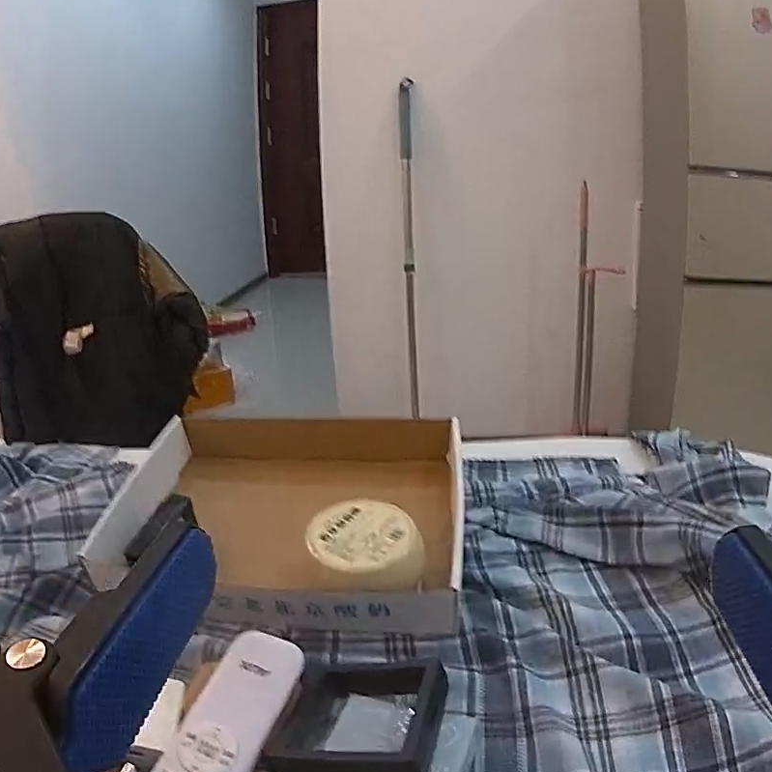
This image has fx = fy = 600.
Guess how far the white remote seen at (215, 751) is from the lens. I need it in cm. 20.5 cm.
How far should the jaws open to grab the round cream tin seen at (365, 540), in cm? 6.9 cm.
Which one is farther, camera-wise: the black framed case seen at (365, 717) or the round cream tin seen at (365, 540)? The round cream tin.
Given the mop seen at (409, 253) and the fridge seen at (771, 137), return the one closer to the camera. The fridge.
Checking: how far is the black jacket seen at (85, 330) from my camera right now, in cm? 131.2 cm.
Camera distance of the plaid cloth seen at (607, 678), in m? 0.272 m.
